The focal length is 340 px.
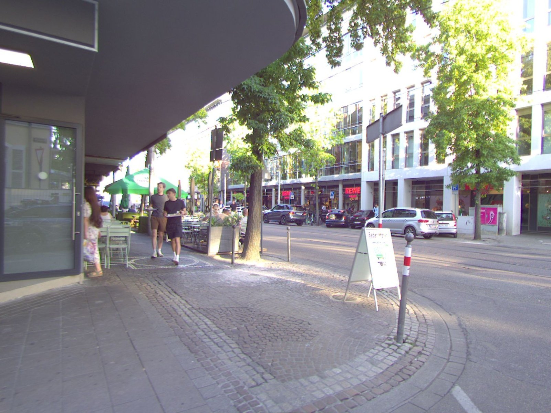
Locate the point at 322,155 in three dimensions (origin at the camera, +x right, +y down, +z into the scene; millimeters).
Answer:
(4216, -4384, 30134)

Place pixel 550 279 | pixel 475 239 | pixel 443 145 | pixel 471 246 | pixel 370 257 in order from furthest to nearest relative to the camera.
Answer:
pixel 443 145
pixel 475 239
pixel 471 246
pixel 550 279
pixel 370 257

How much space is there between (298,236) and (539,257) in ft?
29.8

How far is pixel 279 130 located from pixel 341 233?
1017 centimetres

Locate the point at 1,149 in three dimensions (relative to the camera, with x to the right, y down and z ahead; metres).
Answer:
(-3.99, -0.80, 5.12)

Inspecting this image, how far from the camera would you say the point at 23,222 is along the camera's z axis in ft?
17.5

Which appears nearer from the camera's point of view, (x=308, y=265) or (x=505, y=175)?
(x=308, y=265)

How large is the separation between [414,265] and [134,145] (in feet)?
36.2

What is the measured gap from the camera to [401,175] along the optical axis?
88.8ft

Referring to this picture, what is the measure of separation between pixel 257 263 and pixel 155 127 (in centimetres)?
513

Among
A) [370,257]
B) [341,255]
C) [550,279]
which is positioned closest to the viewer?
[370,257]

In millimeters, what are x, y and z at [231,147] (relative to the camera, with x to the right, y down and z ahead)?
(-5417, -6961, 42259)

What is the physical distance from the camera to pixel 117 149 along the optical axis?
1476cm

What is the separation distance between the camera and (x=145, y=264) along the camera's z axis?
7.37 metres

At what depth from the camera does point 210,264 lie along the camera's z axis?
789 centimetres

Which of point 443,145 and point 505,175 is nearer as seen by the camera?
point 505,175

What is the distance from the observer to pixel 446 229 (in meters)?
19.7

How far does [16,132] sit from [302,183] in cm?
3492

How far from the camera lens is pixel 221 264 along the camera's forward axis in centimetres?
795

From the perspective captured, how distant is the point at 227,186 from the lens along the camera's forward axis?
5827cm

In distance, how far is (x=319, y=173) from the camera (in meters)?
36.0

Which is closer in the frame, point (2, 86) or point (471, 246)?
point (2, 86)

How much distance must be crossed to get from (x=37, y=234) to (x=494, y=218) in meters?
22.8
